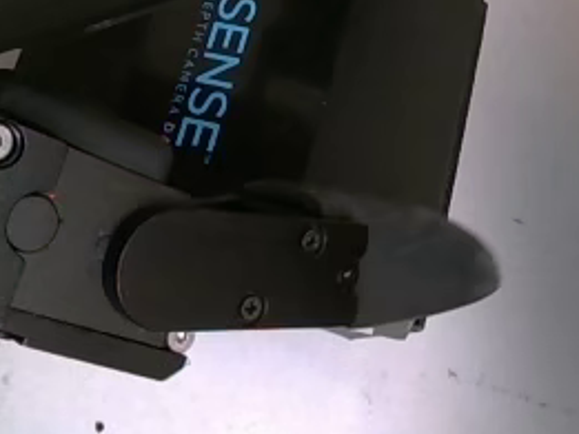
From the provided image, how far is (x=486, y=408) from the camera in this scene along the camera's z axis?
0.256 m

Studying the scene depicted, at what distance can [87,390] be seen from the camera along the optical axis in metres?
0.213

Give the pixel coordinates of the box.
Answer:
[380,45]

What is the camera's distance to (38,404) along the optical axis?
0.682ft

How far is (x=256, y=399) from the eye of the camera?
0.229 m

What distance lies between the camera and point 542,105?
0.286 metres

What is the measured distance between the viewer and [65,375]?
8.32 inches

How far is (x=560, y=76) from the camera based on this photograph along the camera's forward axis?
0.291m
